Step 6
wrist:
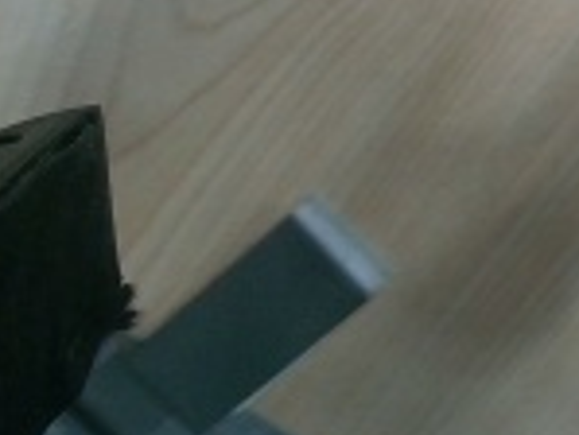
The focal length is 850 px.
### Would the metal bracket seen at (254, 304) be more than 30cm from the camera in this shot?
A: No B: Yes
A: No

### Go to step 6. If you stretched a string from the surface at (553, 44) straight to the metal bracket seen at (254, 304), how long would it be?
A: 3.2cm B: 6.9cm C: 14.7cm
B: 6.9cm

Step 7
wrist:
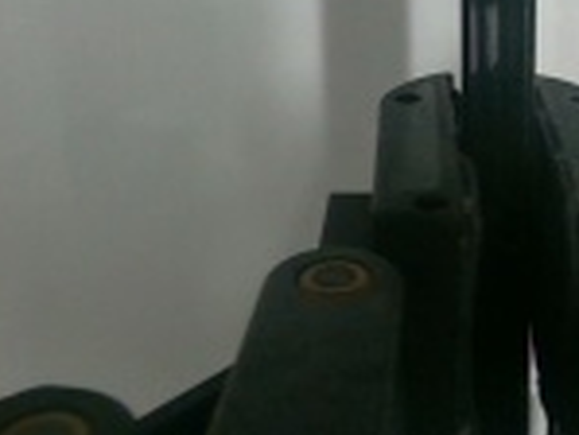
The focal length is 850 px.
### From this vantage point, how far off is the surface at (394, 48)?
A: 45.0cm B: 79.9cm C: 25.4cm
C: 25.4cm

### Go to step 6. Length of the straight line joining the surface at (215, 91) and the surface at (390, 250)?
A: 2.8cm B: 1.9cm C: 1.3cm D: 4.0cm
D: 4.0cm

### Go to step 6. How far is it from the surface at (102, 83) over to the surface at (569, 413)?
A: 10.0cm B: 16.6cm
A: 10.0cm

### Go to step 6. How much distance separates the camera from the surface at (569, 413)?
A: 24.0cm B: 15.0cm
B: 15.0cm

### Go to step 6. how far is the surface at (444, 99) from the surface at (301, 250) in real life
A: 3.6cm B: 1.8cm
A: 3.6cm

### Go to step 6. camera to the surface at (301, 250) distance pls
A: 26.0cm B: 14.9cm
B: 14.9cm

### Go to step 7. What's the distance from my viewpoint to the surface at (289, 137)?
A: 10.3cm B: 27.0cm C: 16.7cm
B: 27.0cm

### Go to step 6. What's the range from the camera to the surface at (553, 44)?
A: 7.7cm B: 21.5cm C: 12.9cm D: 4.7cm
C: 12.9cm

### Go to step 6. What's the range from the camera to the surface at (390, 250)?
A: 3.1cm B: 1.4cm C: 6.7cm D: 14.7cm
D: 14.7cm

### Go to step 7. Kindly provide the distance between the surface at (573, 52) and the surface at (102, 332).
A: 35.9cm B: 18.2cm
B: 18.2cm

